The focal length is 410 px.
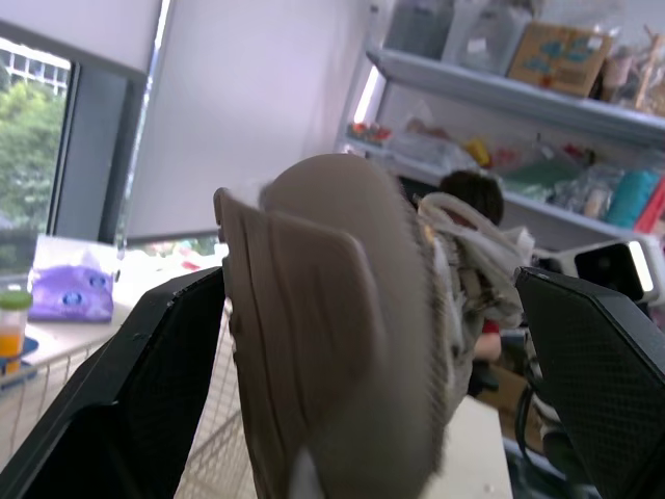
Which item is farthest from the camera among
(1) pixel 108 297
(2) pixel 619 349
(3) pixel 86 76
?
(3) pixel 86 76

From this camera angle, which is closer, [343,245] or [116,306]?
[343,245]

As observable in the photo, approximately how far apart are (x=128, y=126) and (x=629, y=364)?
1066 millimetres

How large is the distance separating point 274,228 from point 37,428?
47mm

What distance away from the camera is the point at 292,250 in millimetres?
75

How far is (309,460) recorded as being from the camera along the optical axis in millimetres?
76

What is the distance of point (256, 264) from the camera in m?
0.081

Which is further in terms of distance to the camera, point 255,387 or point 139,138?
point 139,138

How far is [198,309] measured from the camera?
81mm

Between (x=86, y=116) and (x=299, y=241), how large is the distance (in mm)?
1091

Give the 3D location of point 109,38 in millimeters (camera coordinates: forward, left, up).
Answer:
(867, 485, 449)

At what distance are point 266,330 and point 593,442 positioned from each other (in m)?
0.063

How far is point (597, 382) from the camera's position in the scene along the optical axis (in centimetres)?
6.9

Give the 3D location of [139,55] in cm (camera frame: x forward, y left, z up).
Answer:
(93.1, 45.0, 44.4)

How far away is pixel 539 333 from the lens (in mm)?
89

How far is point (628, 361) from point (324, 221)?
5.4 centimetres

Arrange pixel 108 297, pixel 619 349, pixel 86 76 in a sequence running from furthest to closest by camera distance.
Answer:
pixel 86 76 → pixel 108 297 → pixel 619 349

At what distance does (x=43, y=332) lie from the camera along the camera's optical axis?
58.1 cm

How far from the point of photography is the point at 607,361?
0.067 metres

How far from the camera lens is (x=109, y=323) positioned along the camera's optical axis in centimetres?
64.0

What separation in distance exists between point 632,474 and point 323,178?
0.071 m

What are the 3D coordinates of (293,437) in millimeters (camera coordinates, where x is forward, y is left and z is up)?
(78, 8, -36)
